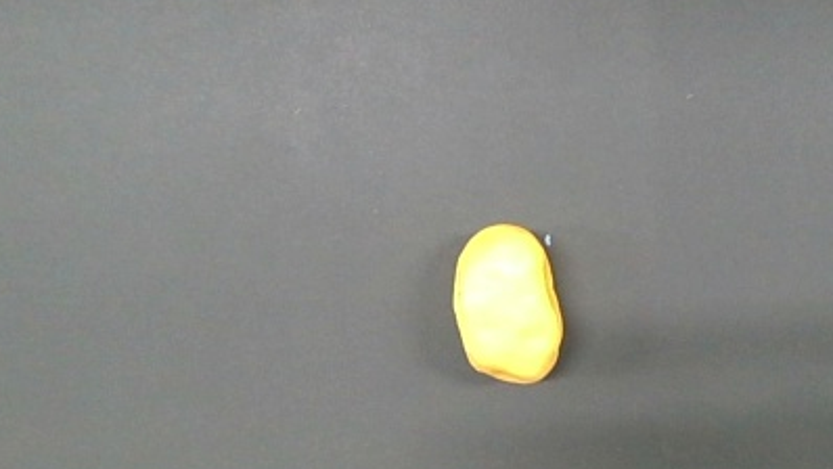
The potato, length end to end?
0.089 metres.
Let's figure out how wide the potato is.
0.058 metres.
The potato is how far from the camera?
0.453 metres.
